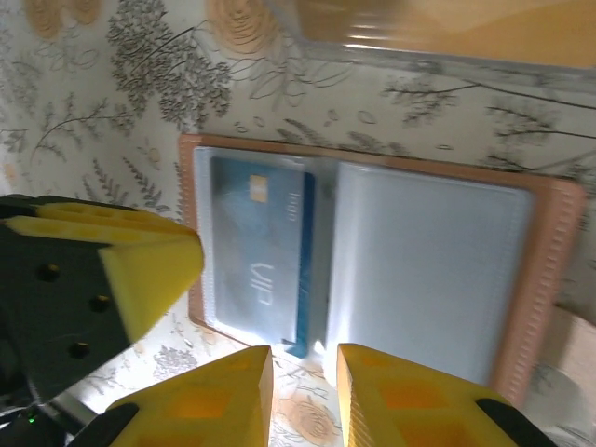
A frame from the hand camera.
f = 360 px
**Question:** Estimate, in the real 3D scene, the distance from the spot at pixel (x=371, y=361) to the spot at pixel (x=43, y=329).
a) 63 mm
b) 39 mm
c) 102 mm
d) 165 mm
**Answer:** c) 102 mm

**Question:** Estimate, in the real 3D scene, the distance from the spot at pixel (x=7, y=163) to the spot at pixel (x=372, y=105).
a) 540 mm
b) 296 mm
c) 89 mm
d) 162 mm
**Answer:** b) 296 mm

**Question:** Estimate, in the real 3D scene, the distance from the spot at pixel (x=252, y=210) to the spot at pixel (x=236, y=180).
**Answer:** 15 mm

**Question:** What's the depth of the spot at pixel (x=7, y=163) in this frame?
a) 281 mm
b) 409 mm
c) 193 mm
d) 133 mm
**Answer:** a) 281 mm

